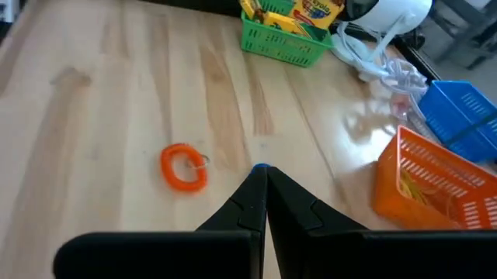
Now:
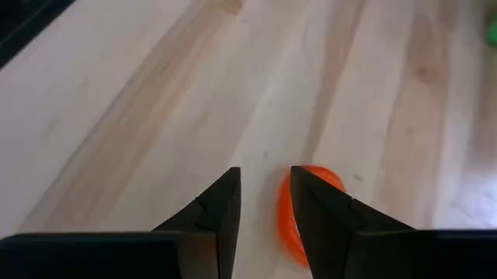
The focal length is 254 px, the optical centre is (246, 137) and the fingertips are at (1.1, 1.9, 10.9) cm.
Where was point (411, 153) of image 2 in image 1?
[224, 118]
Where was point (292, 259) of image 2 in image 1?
[181, 194]
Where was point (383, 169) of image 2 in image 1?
[212, 130]
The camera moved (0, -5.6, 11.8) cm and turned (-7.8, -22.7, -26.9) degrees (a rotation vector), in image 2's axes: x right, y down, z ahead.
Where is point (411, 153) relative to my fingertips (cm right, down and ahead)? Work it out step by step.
In image 1: (224, 118)
Lens distortion: small
With the camera's turn undone = (224, 118) rotated by (7.8, 22.7, 26.9) degrees = (345, 98)
Disparity in x = 345 - 411 = -66 px
Pixels from centre = 345 - 246 = 99 px
Depth = (focal length * move right - pixels from centre * move ahead) / disparity = (254 * 0 - 99 * 11.8) / (-66) = (0 - 1168.2) / (-66) = -1168.2 / (-66) = 17.7 cm
Right of the camera ≈ 11.7 cm
Down from the camera ≈ 1.1 cm
From the fingertips = (right, down, depth) - fingertips = (11.7, 1.1, 17.7) - (1.1, 1.9, 10.9) = (10.6, -0.8, 6.8) cm
Between the fingers? no
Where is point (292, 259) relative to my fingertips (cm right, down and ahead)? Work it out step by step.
In image 1: (181, 194)
Lens distortion: small
With the camera's turn undone = (181, 194) rotated by (7.8, 22.7, 26.9) degrees = (270, 147)
Disparity in y = 147 - 259 = -112 px
Pixels from centre = 147 - 137 = 10 px
Depth = (focal length * move down - pixels from centre * move ahead) / disparity = (254 * (-5.6) - 10 * 11.8) / (-112) = (-1422.4 - 118) / (-112) = -1540.4 / (-112) = 13.8 cm
Right of the camera = (x - centre x) * depth / focal length = (292 - 246) * 13.8 / 254 = 2.5 cm
Down from the camera = (y - centre y) * depth / focal length = (259 - 137) * 13.8 / 254 = 6.6 cm
From the fingertips = (right, down, depth) - fingertips = (2.5, 6.6, 13.8) - (1.1, 1.9, 10.9) = (1.4, 4.7, 2.9) cm
Between the fingers? no
